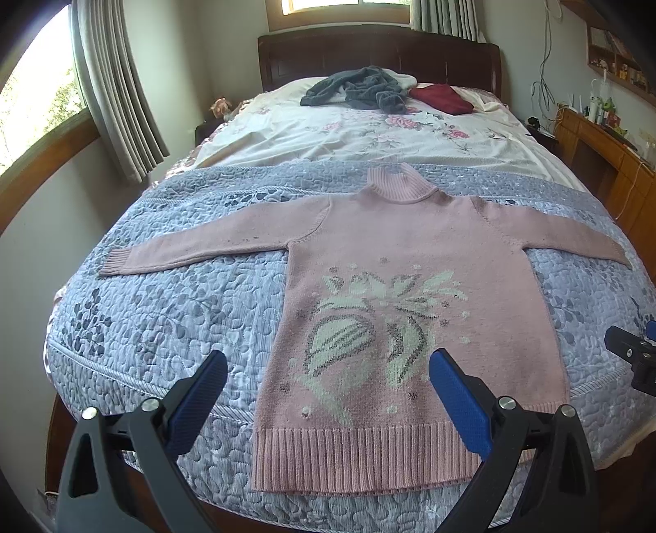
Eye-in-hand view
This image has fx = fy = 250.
Question: Need the closer of the grey-blue quilt near (172, 312) and the pink knit sweater near (410, 254) to the camera.
Answer: the grey-blue quilt

Question: What's the as-the-crow-flies distance from the floral sheet near (369, 135) to the pink knit sweater near (410, 254)?
Answer: 24.4 inches

Question: depth from camera for the crumpled grey garment near (357, 88)
Answer: 40.1 inches

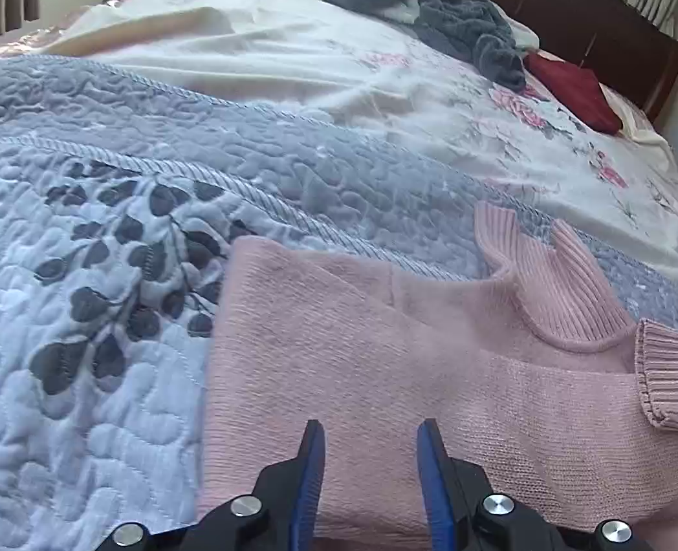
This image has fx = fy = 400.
Question: Need the closer of the floral sheet near (306, 57) and the dark red cloth near (574, 89) to the camera.
Answer: the floral sheet

Question: What's the as-the-crow-flies distance from the grey garment near (435, 18) to pixel (327, 48)?
Answer: 17.8 inches

Question: depth from camera for the pink knit turtleneck sweater near (371, 354)
Answer: 7.7 inches

